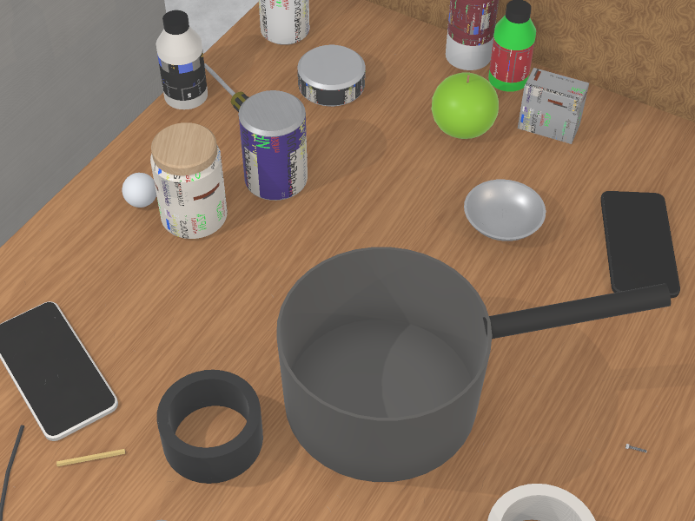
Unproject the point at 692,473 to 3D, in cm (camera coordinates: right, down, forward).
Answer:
(33.1, 20.5, 107.9)

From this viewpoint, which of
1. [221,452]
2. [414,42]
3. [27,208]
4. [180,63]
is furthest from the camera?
[27,208]

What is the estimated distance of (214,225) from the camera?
1.257 meters

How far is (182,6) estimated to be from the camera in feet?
9.567

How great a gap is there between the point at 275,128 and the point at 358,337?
246 millimetres

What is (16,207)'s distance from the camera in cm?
168.6

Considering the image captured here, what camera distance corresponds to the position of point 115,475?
3.524 feet

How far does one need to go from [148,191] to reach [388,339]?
1.076 feet

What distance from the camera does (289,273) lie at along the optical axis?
1.234 meters

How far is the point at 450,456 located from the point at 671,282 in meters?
0.330

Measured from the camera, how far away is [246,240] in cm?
126.6

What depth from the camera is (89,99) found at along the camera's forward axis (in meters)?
1.739

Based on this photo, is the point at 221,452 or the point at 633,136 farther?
the point at 633,136

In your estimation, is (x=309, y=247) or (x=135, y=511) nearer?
(x=135, y=511)

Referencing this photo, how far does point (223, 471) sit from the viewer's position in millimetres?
1057

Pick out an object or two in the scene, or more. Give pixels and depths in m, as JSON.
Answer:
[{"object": "phone", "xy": [54, 372], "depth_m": 1.140}]

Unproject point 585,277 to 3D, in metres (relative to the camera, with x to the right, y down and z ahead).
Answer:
(0.261, 0.019, 1.233)

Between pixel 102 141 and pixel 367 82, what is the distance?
56.6cm
